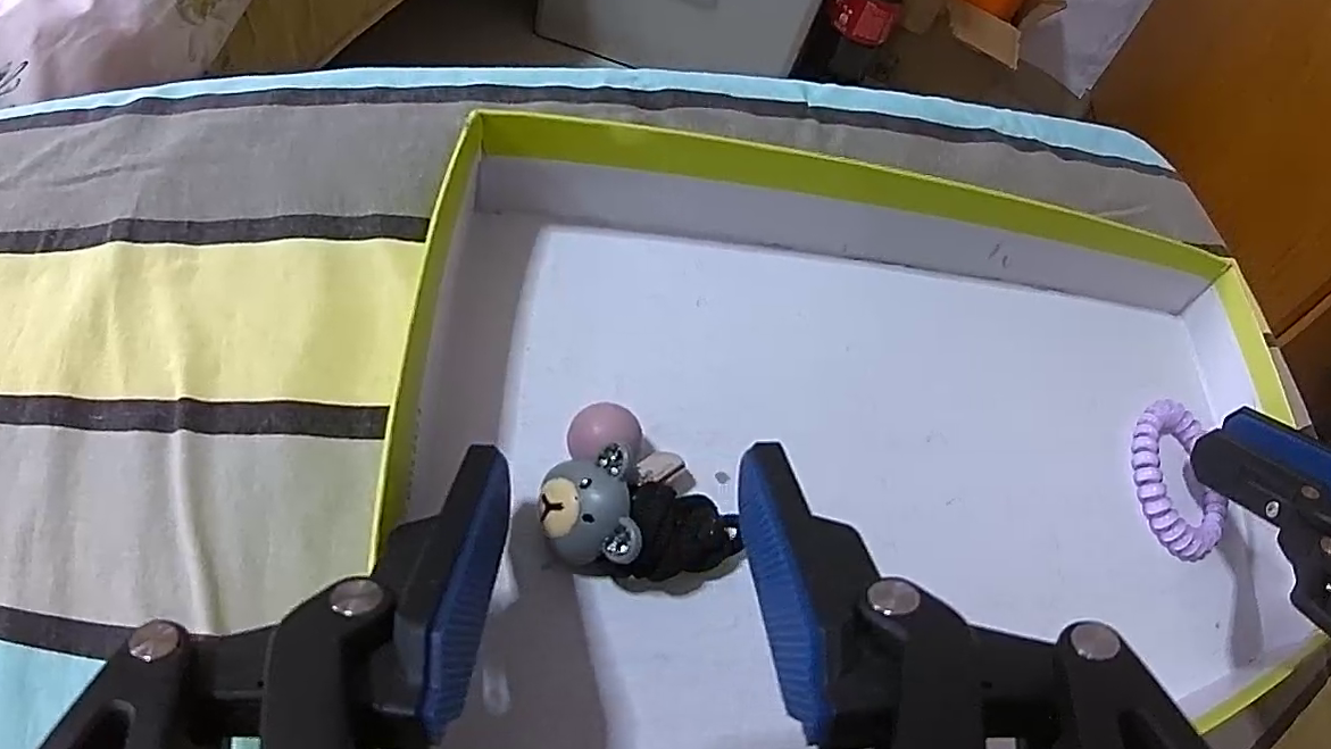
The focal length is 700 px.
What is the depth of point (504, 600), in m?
0.12
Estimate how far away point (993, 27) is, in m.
0.95
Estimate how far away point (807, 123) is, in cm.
22.5
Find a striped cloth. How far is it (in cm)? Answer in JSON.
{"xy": [104, 375], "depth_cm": 13.1}
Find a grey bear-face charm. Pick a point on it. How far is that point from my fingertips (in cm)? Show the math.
Where the fingertips would meet: pixel (619, 465), depth ≈ 13.1 cm
Grey bear-face charm: pixel (583, 498), depth ≈ 12.3 cm
Ahead = object depth − fingertip depth = 12.3 − 13.1 = -0.8 cm
Right of the fingertips ≈ -0.6 cm
Down from the fingertips ≈ 0.4 cm
Total distance = √(ahead² + right² + down²) = √((-0.8)² + (-0.6)² + 0.4²) = 1.1 cm
